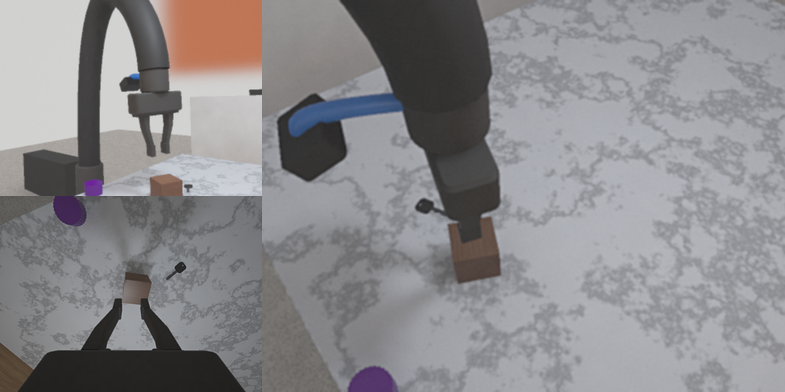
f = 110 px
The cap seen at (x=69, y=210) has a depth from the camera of 7 inches.
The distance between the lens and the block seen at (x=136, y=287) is 9 inches.
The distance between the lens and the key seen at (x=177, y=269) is 10 inches.
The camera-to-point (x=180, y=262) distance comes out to 10 inches.
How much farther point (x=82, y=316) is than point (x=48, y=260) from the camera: 3 inches.
